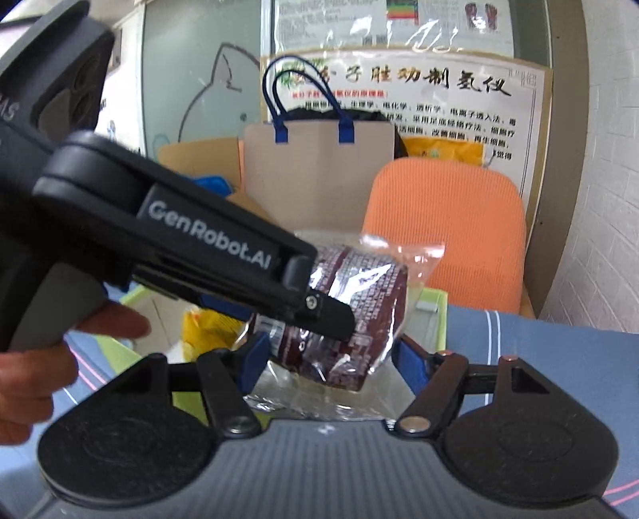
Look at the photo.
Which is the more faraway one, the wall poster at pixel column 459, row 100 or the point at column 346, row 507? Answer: the wall poster at pixel column 459, row 100
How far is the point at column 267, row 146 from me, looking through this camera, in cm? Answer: 76.8 cm
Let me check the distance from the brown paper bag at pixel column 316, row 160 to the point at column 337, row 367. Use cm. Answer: 69.2 cm
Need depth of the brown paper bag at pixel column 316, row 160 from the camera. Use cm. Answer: 74.4 cm
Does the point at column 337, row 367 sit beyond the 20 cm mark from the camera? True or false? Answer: false
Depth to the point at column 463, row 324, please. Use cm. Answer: 33.8 cm
